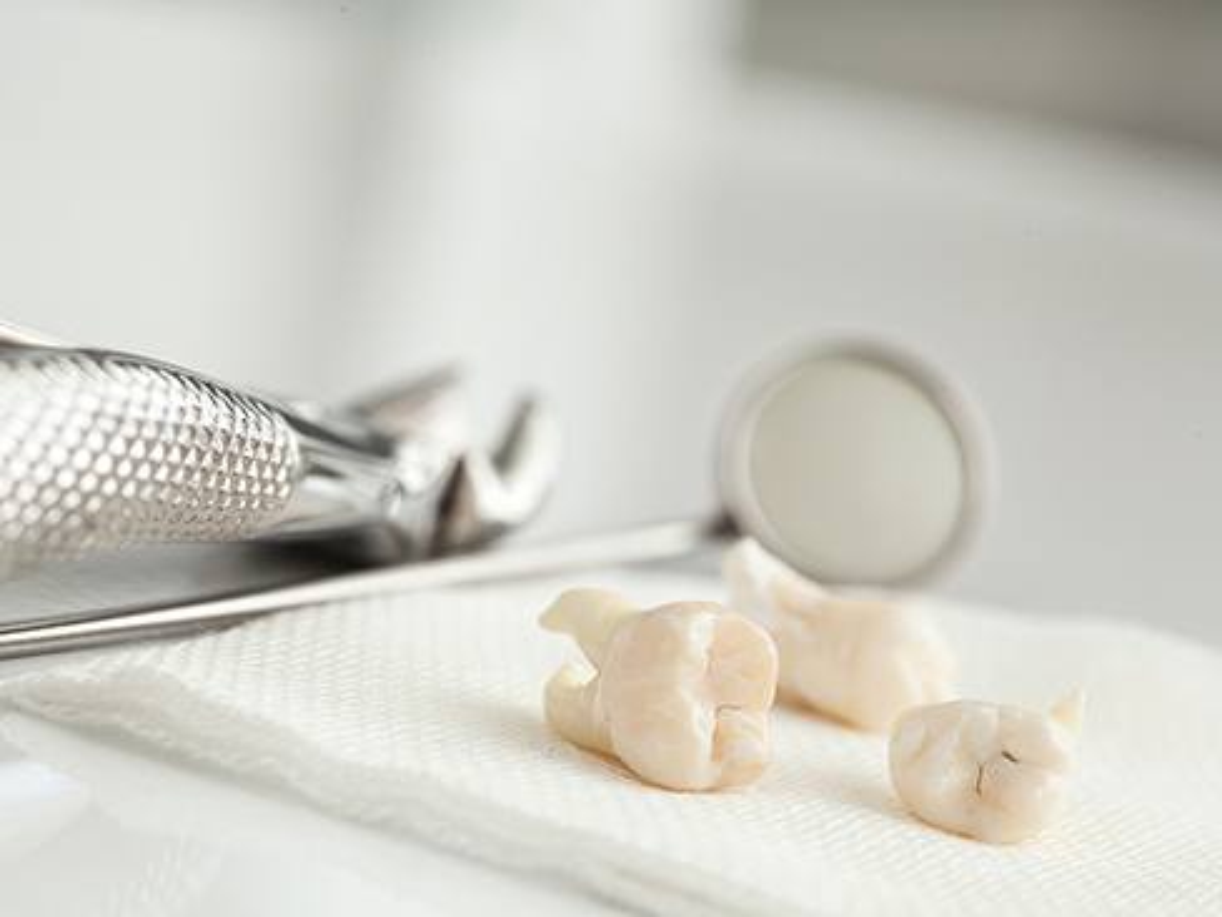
How far into the scene is the round mirror head, counting from the camera? A rough figure will do.
About 27 centimeters.
Camera-to-point at (1, 442) range? A rough figure will do.
Its depth is about 20 centimeters.
Estimate the true distance between the round mirror head at pixel (852, 464) and the point at (91, 675). A rough figure will do.
Straight line: 8 centimeters.
Which has the larger depth value, the point at (91, 675) or the point at (915, 417)?
Probably the point at (915, 417).
Distance of the point at (1183, 750) from the lens? A rough figure will do.
Somewhere near 24 centimeters.
Give an estimate of the distance between the point at (915, 417) and the point at (1183, 750). A rough figure will do.
About 4 centimeters, straight-line.
